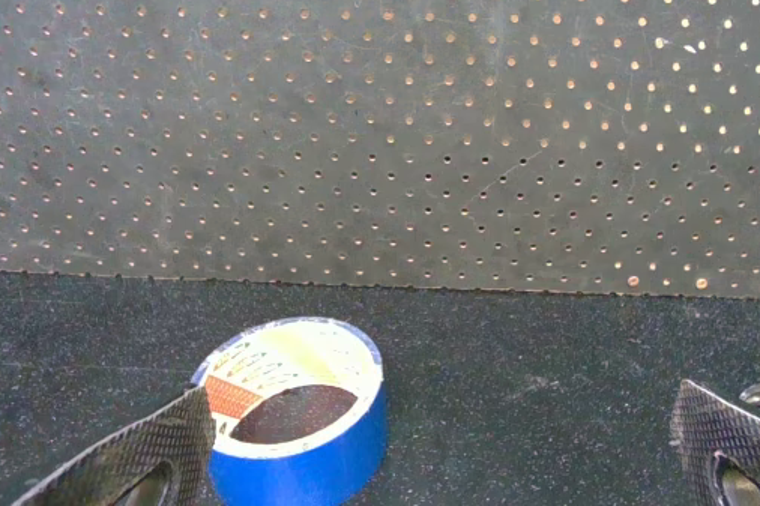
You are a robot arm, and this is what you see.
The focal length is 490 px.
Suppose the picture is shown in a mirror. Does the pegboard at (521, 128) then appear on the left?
yes
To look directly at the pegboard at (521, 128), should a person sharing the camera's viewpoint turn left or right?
right
